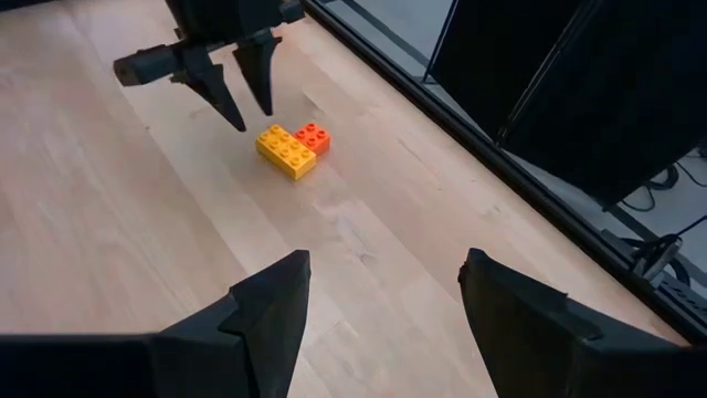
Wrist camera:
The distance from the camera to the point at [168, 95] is 44.1 cm.
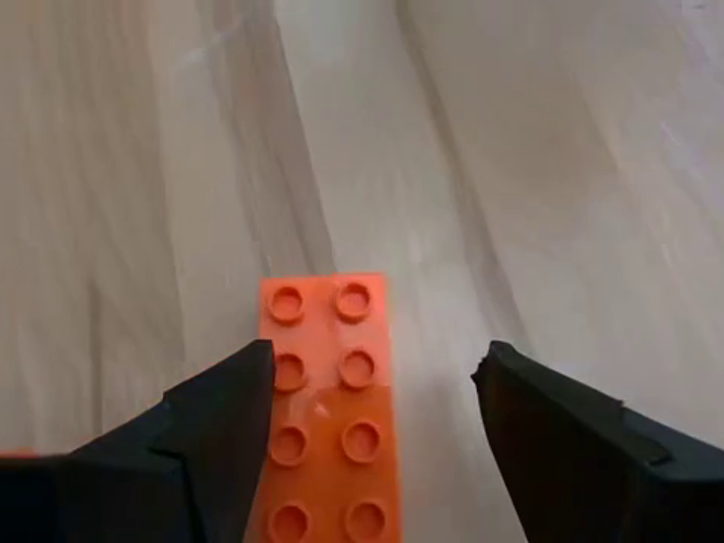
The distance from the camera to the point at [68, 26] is 15.8 cm.
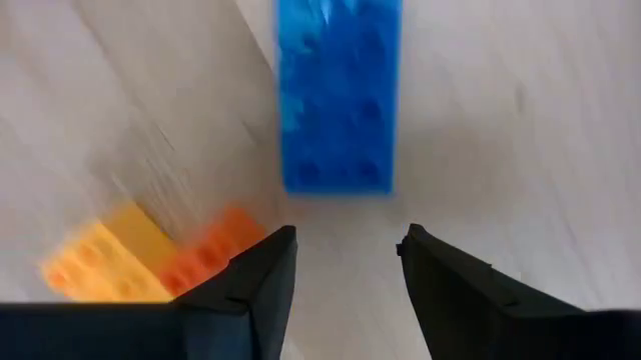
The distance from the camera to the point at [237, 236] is 11.2 cm.
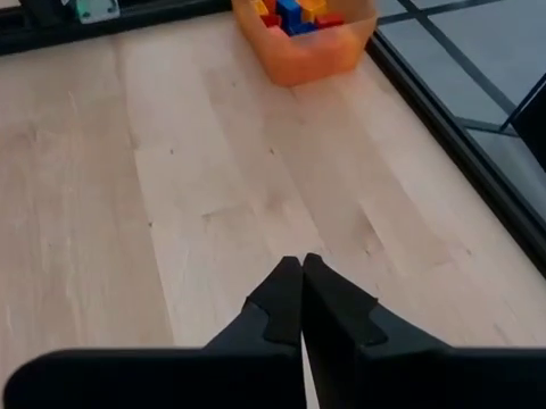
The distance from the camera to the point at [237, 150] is 37.4 cm.
